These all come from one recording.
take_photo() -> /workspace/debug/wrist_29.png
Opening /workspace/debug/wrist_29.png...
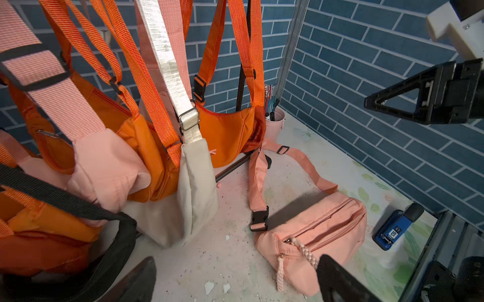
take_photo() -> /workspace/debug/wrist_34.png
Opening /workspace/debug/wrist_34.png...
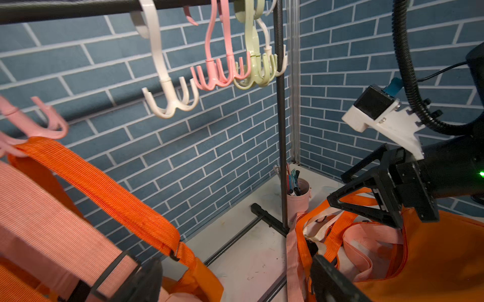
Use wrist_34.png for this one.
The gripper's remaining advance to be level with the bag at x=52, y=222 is 66 mm.
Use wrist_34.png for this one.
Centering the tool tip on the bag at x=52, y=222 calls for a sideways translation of 189 mm to the left.
